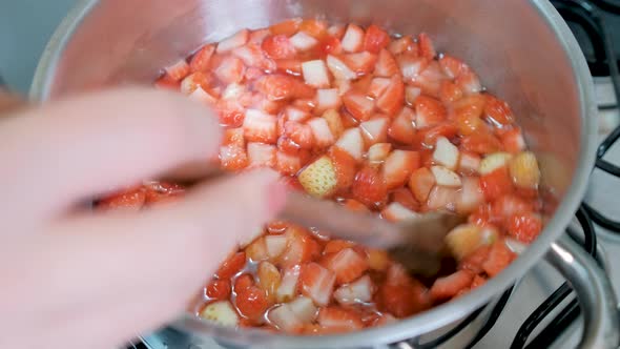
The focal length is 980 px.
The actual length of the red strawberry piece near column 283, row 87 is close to 2.5 centimetres.
